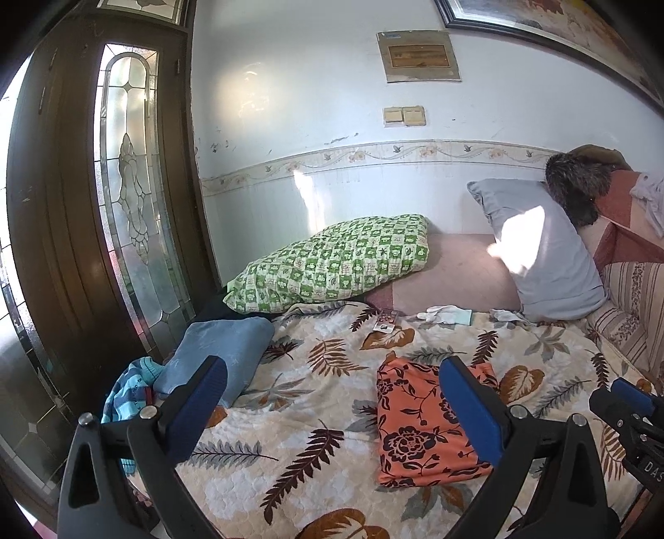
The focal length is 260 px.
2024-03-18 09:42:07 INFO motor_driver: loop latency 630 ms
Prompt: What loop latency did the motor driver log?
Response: The motor driver logged a loop latency of 630 ms.

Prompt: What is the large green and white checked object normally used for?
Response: Resting your head on.

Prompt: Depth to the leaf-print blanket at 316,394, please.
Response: Close to 51.4 cm.

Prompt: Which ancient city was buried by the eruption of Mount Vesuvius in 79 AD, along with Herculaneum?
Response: The city of Pompeii was buried by that eruption.

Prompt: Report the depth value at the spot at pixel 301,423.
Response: Approximately 43.5 cm.

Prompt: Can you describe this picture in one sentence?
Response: A robot's or hand-held gripper's jaws reach toward a leaf-print cover with pillows and folded cloths on it, beside a dark wooden door with patterned glass.

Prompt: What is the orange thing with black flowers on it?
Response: It is a folded piece of cloth with a black floral print.

